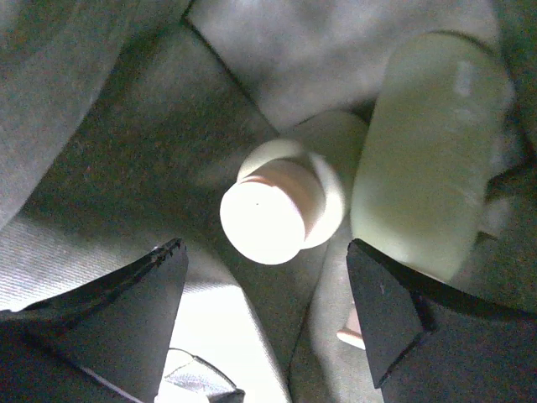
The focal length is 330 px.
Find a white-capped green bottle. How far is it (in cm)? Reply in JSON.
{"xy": [422, 176], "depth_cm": 16.4}
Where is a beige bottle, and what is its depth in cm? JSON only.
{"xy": [286, 205], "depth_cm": 15.1}
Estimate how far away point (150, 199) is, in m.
0.20
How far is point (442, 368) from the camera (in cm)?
6.7
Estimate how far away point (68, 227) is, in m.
0.15
